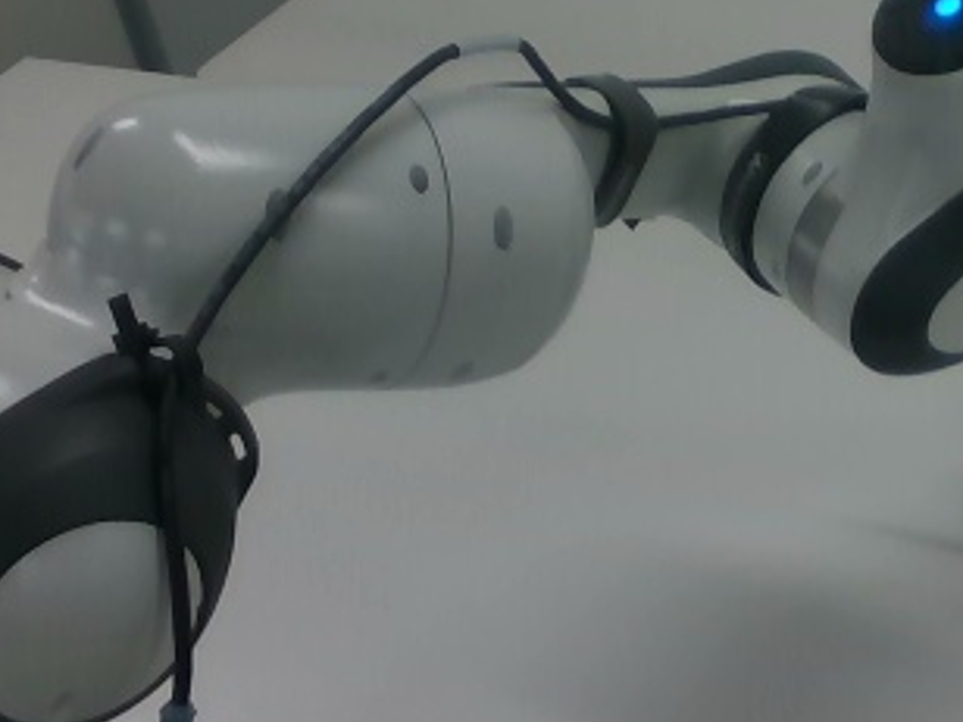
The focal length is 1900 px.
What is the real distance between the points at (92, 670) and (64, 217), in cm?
14.5
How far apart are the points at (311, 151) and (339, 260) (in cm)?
3.6
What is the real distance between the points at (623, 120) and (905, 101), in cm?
11.9
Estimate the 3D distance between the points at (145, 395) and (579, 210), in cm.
17.1
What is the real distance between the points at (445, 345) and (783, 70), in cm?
28.1
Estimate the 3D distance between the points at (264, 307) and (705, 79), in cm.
30.9
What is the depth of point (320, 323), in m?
0.613
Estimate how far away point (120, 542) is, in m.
0.538
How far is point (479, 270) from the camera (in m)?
0.633
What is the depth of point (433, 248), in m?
0.626
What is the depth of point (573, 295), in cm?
67.4
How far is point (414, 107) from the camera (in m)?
0.649
